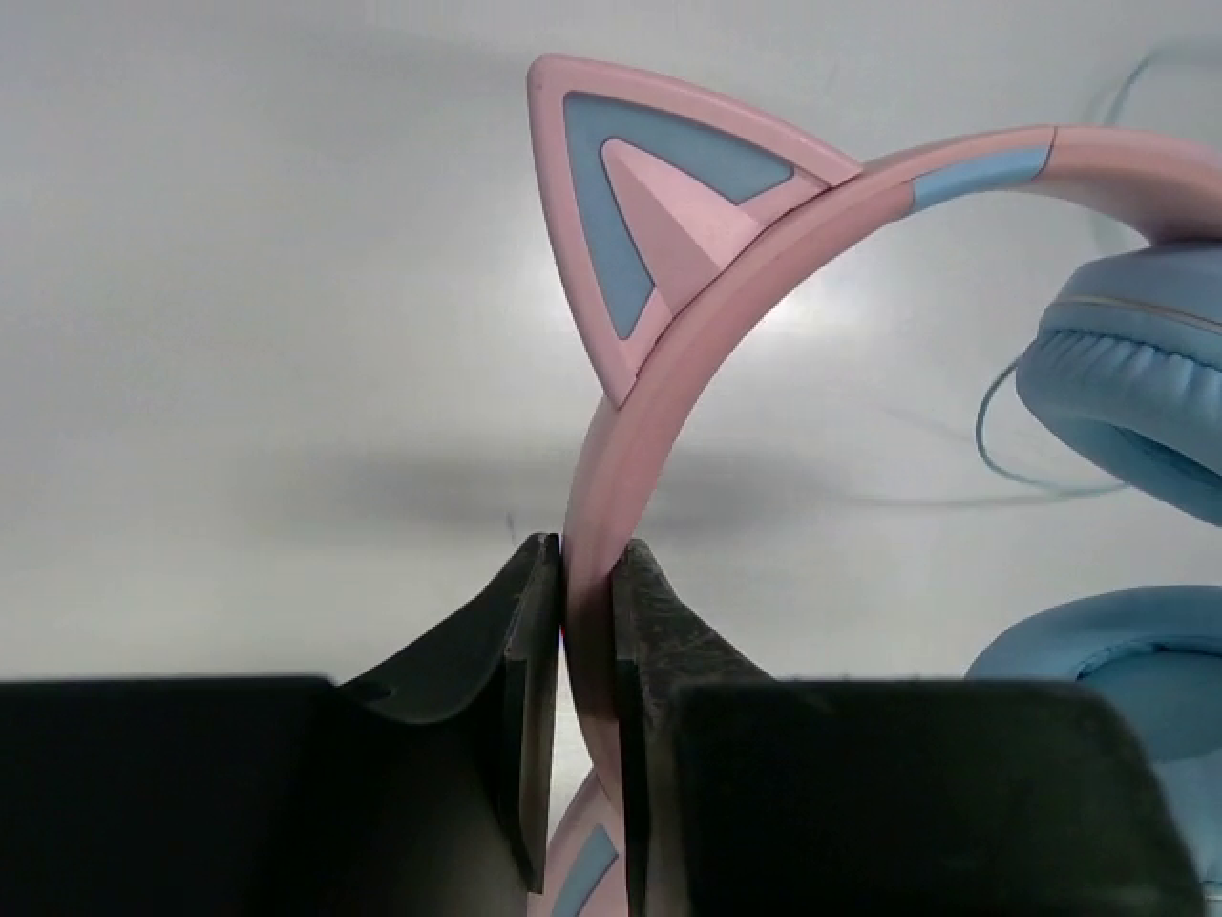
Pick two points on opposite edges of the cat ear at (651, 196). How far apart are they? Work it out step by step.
Actual size ≈ 4.3 cm
Endpoints: (531, 71), (722, 269)
Apparent size = √((722 − 531)² + (269 − 71)²) = 275 px
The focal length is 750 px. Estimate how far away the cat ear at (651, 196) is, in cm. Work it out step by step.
Distance from the camera = focal length × actual size ÷ apparent size = 750 × 4.3 ÷ 275 = 11.7 cm
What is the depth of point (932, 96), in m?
0.335
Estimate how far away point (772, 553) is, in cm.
32.3
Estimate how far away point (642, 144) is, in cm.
11.5
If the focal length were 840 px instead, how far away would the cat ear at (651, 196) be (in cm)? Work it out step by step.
Distance from the camera = focal length × actual size ÷ apparent size = 840 × 4.3 ÷ 275 = 13.1 cm
